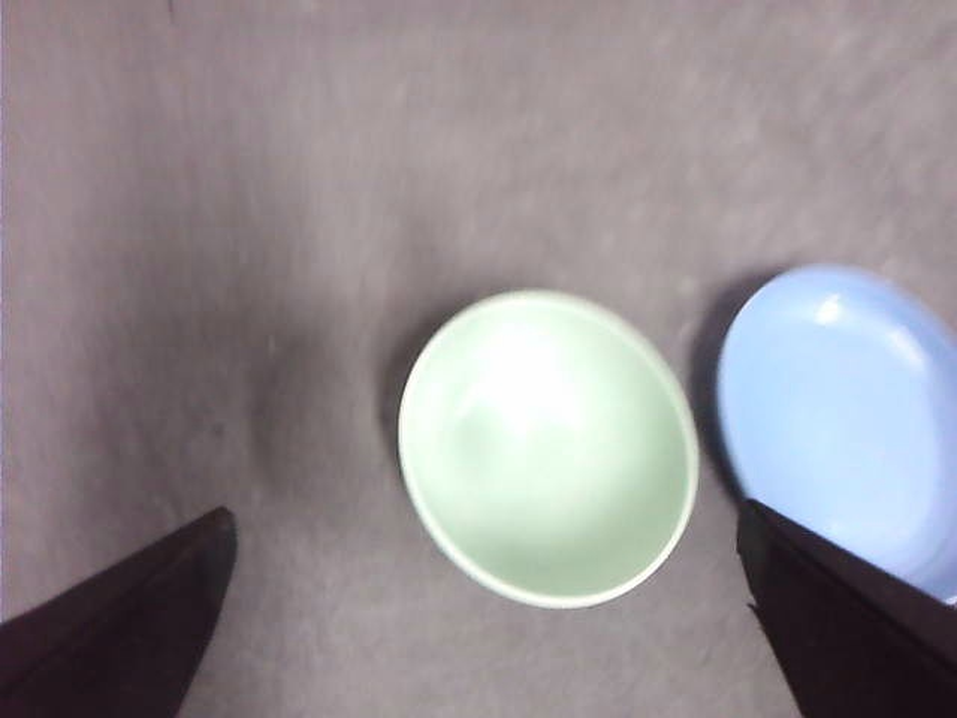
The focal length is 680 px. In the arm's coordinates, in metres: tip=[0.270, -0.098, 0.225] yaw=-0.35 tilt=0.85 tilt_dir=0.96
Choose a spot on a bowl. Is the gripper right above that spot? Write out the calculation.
Bowl: pixel (549, 446)
Where the gripper would land: (365, 621)
Offset right in the image ≈ 0.086 m
Offset up in the image ≈ 0.085 m
Image right, in the arm's axes = (cos(yaw), sin(yaw)) = (cos(-0.35), sin(-0.35)) = (0.939, -0.343)
Image up, in the arm's axes = (-sin(yaw), cos(yaw)) = (0.343, 0.939)
Move = offset right × image right + offset up × image up = 0.086 × (0.939, -0.343) + 0.085 × (0.343, 0.939) = (0.110, 0.050) m
New position = tip + move = (0.270, -0.098) + (0.110, 0.050) = (0.380, -0.048) m
Distance to move = √(0.110² + 0.050²) = 0.121 m
Lined up (within 0.02 m)? 0.121 ≥ 0.02, so no
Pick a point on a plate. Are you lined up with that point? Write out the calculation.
Plate: pixel (838, 421)
Where the gripper would land: (365, 621)
Offset right in the image ≈ 0.272 m
Offset up in the image ≈ 0.116 m
Image right, in the arm's axes = (cos(yaw), sin(yaw)) = (cos(-0.35), sin(-0.35)) = (0.939, -0.343)
Image up, in the arm's axes = (-sin(yaw), cos(yaw)) = (0.343, 0.939)
Move = offset right × image right + offset up × image up = 0.272 × (0.939, -0.343) + 0.116 × (0.343, 0.939) = (0.295, 0.016) m
New position = tip + move = (0.270, -0.098) + (0.295, 0.016) = (0.565, -0.082) m
Distance to move = √(0.295² + 0.016²) = 0.295 m
Lined up (within 0.02 m)? 0.295 ≥ 0.02, so no
